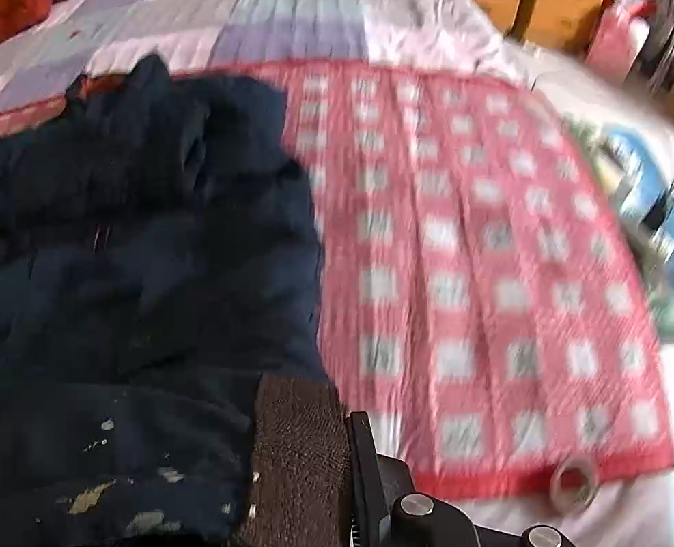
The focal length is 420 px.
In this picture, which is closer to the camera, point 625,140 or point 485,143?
point 485,143

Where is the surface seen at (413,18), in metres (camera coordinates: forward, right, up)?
(0.839, 0.178, 0.598)

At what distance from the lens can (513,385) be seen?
382 mm

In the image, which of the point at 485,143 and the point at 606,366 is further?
the point at 485,143

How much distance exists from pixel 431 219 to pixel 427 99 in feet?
0.89

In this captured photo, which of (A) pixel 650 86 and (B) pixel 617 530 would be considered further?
(A) pixel 650 86

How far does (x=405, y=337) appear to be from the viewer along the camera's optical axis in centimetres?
40.4

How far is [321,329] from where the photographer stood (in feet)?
1.33

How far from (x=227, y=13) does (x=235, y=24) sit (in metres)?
0.09

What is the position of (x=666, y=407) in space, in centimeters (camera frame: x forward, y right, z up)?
(36.6, 39.5, -14.7)

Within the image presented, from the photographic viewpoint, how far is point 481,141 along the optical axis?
1.912 ft

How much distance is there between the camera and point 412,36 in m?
0.78

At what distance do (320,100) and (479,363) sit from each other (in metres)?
0.45

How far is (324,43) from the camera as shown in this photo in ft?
2.43

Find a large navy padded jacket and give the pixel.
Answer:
[121,290]

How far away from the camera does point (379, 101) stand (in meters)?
0.62

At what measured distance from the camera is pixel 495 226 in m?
0.49

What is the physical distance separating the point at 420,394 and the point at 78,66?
100.9 centimetres
